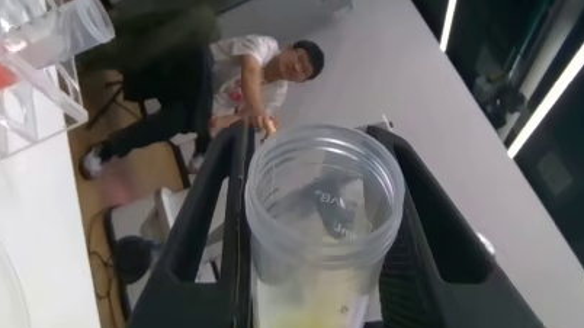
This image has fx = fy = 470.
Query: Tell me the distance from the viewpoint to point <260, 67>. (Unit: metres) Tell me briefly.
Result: The range from the camera to point <260, 67> is 2.245 metres.
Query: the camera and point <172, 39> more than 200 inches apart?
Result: No.
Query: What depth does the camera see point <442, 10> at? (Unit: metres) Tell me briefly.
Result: In camera coordinates, point <442, 10> has a depth of 5.114 metres.
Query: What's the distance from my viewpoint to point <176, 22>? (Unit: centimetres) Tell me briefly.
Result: From the viewpoint of this photo, point <176, 22> is 226.2 centimetres away.
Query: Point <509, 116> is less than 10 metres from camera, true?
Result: Yes.
